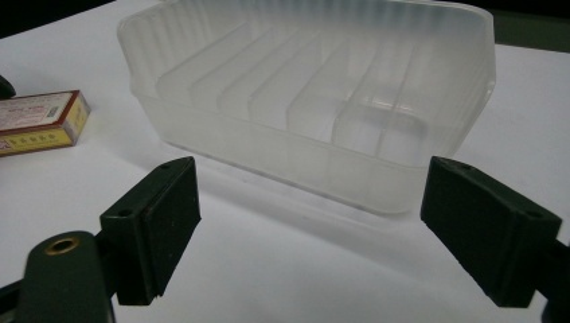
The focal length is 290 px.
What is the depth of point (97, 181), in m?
0.221
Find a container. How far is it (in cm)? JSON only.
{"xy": [319, 92], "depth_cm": 22.8}
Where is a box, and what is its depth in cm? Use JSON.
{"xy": [45, 117], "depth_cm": 24.1}
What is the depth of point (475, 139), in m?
0.244
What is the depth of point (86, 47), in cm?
40.5
